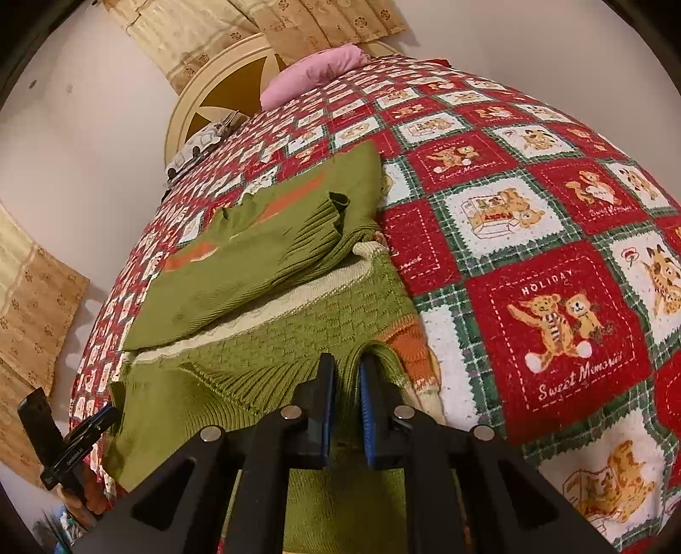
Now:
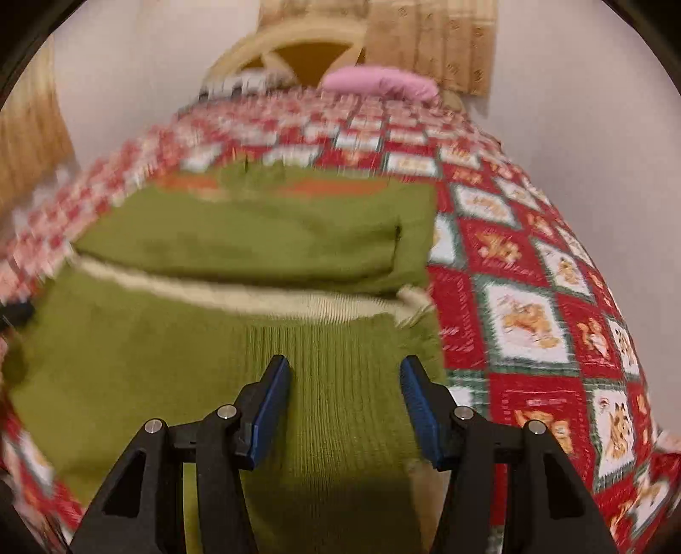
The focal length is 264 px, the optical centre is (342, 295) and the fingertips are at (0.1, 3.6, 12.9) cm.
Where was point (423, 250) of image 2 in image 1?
[368, 203]
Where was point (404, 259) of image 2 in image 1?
[350, 222]
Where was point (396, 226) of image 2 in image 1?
[333, 199]
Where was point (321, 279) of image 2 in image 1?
[293, 274]
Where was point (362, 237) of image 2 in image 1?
[313, 223]
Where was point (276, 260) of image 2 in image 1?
[260, 278]
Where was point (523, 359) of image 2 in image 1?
[504, 249]
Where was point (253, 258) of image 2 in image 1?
[244, 286]
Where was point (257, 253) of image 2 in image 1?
[246, 280]
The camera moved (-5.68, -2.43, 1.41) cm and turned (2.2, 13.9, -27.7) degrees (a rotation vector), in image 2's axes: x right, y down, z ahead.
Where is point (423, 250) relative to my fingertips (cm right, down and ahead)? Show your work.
In image 1: (368, 203)
Lens distortion: small
Without the rotation = (368, 203) rotated by (-2.2, -13.9, 27.7) degrees = (343, 222)
Shift in x = 343 - 423 = -80 px
Pixels from centre = 343 - 342 = 1 px
Depth = (focal length × move right - pixels from centre × move ahead) / shift = (264 × (-5.68) - 1 × 1.41) / (-80) = (-1499.52 - 1.41) / (-80) = -1500.93 / (-80) = 18.8 cm
Right of the camera ≈ 6.0 cm
Down from the camera ≈ -3.3 cm
Offset = (right, down, depth) - fingertips = (6.0, -3.3, 18.8) - (0.1, 3.6, 12.9) = (5.9, -6.9, 5.9) cm
Between the fingers? no
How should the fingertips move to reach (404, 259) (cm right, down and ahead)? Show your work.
In image 1: (350, 222)
Lens distortion: small
Without the rotation = (350, 222) rotated by (-2.2, -13.9, 27.7) degrees = (319, 229)
Shift in x = 319 - 404 = -85 px
Pixels from centre = 319 - 342 = -23 px
Depth = (focal length × move right - pixels from centre × move ahead) / shift = (264 × (-5.68) - (-23) × 1.41) / (-85) = (-1499.52 - (-32.43)) / (-85) = -1467.09 / (-85) = 17.3 cm
Right of the camera = (x - centre x) × depth / focal length = (404 - 342) × 17.3 / 264 = 4.1 cm
Down from the camera = (y - centre y) × depth / focal length = (259 - 295) × 17.3 / 264 = -2.4 cm
Offset = (right, down, depth) - fingertips = (4.1, -2.4, 17.3) - (0.1, 3.6, 12.9) = (4.0, -6.0, 4.4) cm
Between the fingers? no
